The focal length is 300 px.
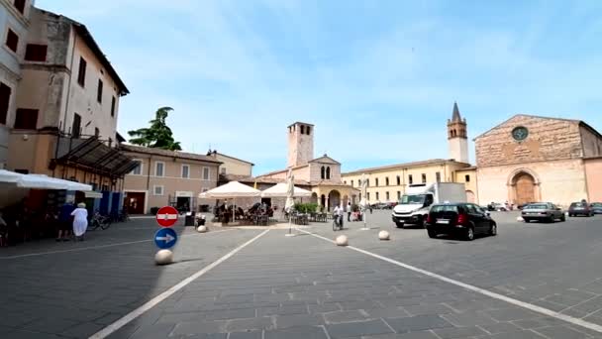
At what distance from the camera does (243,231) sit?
53.4ft

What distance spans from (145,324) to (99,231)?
1395cm

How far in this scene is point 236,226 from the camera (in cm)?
1955

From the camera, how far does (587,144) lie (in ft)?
135

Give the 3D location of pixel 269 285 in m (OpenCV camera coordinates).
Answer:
(-0.54, 2.03, 5.19)

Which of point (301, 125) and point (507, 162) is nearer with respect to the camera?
point (507, 162)

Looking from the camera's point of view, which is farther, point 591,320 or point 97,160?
point 97,160

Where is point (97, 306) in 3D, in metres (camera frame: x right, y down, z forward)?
(-2.82, 1.90, 4.12)

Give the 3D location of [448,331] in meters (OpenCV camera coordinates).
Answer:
(1.62, 1.78, 3.27)

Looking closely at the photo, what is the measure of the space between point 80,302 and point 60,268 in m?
3.15

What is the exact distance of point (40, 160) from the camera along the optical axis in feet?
46.6

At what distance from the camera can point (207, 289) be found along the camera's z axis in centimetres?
500

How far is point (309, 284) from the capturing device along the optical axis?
5.25m

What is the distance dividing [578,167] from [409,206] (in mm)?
34612

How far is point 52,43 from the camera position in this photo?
15344 mm

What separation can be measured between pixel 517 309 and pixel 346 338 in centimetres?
259

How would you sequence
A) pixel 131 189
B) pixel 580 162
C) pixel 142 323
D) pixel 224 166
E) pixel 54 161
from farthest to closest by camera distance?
pixel 224 166 > pixel 580 162 > pixel 131 189 > pixel 54 161 > pixel 142 323

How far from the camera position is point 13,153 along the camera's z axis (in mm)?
14195

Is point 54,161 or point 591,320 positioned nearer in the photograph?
point 591,320

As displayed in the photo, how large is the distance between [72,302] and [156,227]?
47.0 feet

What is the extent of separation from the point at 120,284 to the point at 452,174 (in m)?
59.2

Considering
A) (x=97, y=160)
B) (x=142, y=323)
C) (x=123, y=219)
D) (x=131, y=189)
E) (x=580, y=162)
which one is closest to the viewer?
(x=142, y=323)

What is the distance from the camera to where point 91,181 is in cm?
1889
